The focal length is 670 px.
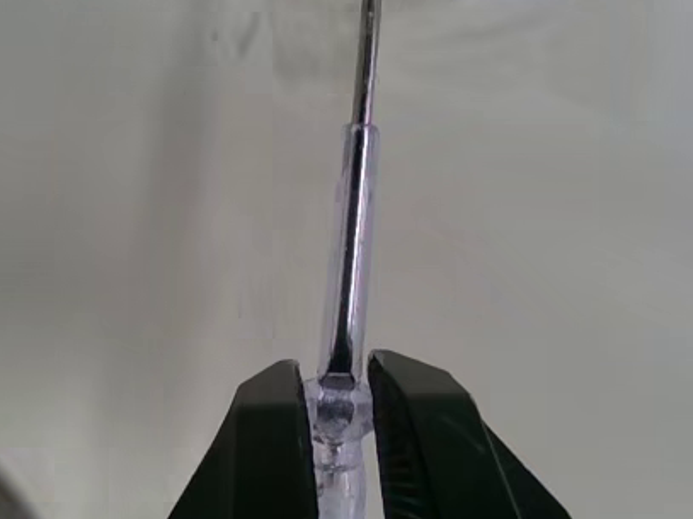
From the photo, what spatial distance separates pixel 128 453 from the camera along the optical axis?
5.20 inches

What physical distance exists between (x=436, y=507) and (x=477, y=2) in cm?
8.6

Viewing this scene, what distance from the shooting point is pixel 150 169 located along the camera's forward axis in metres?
0.12

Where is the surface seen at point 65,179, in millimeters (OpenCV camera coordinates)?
(-51, -15, 119)

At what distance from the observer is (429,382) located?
8.5 cm

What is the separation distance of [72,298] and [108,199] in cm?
2.1

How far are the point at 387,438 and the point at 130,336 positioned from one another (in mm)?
64

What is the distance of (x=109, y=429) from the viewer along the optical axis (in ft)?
0.43

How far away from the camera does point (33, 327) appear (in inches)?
4.91

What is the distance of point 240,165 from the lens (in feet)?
0.39

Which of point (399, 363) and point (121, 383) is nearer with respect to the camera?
point (399, 363)

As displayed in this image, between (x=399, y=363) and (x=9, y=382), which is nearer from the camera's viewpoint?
(x=399, y=363)

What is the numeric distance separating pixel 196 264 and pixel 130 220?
0.048 ft

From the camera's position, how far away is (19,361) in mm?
126

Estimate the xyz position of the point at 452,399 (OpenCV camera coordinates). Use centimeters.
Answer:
(1.3, 1.7, 8.0)

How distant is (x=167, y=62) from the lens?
115mm

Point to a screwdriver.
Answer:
(353, 193)
